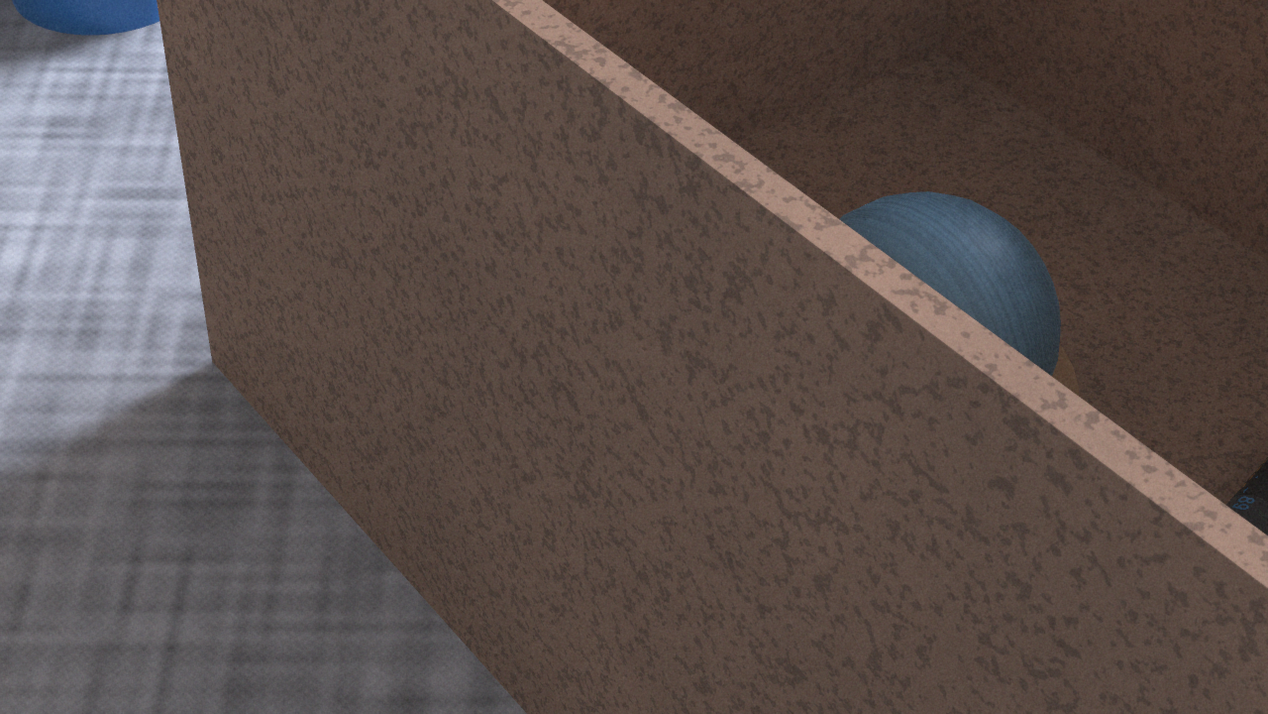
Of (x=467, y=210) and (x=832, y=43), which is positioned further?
(x=832, y=43)

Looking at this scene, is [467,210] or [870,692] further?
[467,210]

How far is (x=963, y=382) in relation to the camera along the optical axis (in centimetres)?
23.7

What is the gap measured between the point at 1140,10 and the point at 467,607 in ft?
0.852

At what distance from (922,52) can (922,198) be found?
0.573ft

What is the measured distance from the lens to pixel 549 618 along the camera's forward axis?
37.3 cm

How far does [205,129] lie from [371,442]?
79 mm

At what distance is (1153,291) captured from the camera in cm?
51.2

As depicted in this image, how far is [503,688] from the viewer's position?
408mm

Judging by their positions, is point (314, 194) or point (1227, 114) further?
point (1227, 114)

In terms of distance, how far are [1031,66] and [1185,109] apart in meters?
0.057

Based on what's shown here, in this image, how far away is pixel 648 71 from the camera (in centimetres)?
51.6

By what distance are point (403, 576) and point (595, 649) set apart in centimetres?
8.3

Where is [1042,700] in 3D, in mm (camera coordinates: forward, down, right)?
(251, 45, 54)

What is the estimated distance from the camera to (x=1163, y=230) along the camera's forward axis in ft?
1.746

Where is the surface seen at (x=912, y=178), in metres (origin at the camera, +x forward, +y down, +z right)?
(0.547, -0.052, 0.081)

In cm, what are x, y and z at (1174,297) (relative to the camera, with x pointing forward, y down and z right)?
(51.0, -1.6, 14.6)

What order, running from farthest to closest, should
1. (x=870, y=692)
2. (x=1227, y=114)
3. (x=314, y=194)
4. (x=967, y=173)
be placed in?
(x=967, y=173), (x=1227, y=114), (x=314, y=194), (x=870, y=692)

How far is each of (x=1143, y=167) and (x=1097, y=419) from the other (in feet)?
1.109

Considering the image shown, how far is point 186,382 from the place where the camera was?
0.476 meters

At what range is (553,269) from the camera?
1.029ft

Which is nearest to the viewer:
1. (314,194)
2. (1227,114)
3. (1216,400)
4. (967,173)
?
(314,194)

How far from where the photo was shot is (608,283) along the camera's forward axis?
0.300 metres
